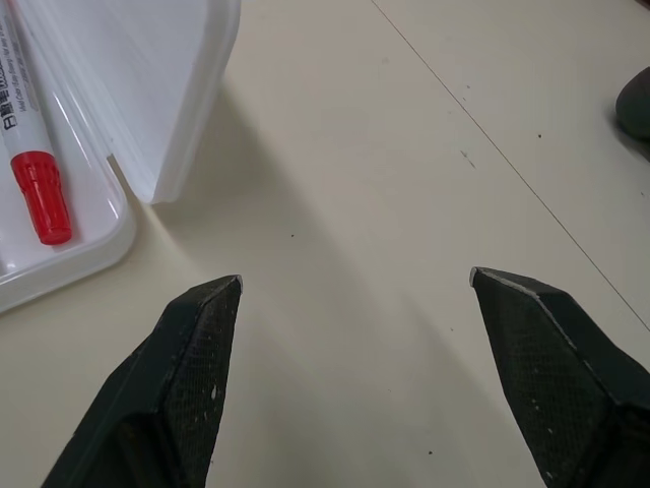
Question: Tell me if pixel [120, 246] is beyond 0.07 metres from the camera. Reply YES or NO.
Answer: YES

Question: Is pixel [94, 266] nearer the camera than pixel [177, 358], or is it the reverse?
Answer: Pretty sure it's pixel [177, 358].

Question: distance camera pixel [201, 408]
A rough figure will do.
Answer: The depth is 0.07 metres.

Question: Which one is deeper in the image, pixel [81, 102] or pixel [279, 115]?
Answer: Probably pixel [279, 115].

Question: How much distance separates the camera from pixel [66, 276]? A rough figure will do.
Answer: That's 0.13 metres.

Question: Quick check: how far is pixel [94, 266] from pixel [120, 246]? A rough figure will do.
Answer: Estimated: 0.01 metres.

